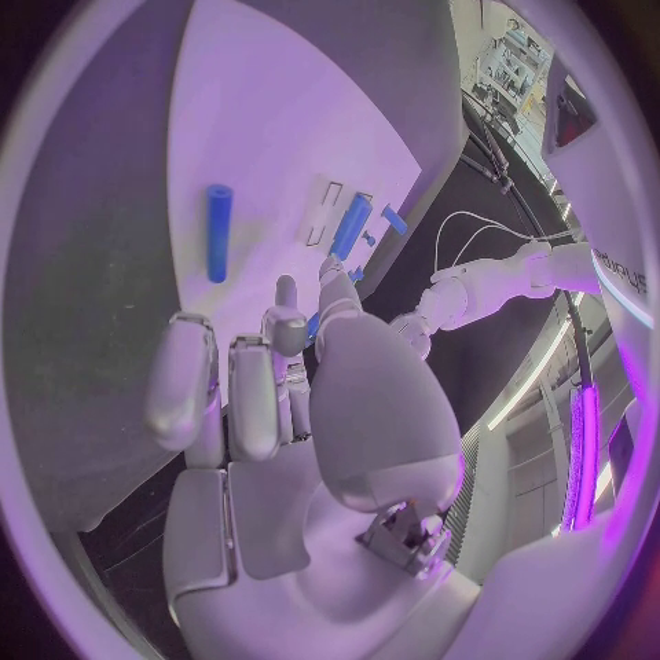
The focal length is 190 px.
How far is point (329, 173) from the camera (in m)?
0.143
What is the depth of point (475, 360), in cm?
88.3
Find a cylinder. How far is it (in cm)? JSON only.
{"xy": [219, 231], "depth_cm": 8.9}
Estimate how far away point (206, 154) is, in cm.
6.8
